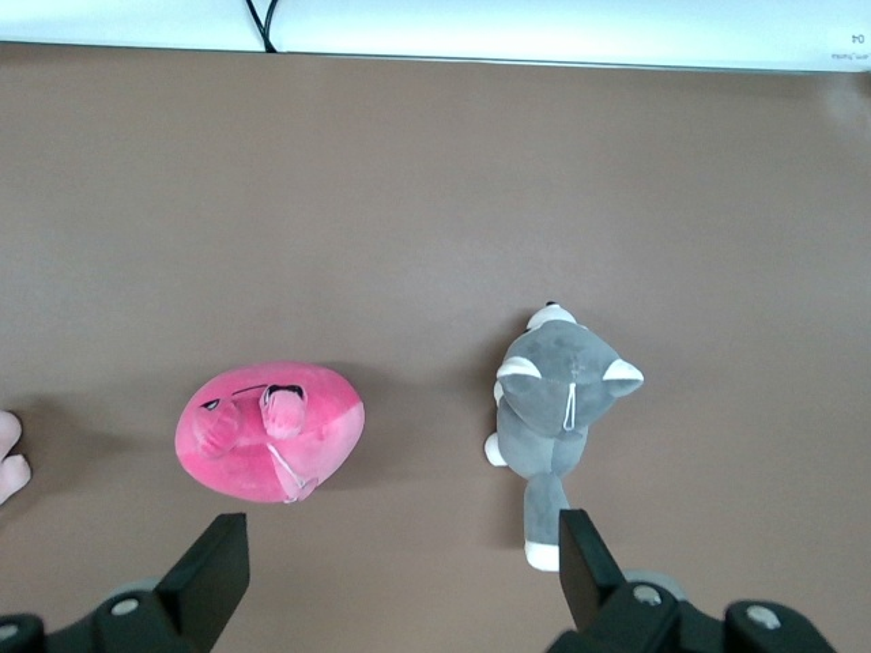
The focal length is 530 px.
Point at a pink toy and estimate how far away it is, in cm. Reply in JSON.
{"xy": [267, 429], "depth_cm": 45.3}
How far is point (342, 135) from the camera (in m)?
0.629
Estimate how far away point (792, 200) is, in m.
0.653
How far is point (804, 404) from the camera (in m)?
0.657
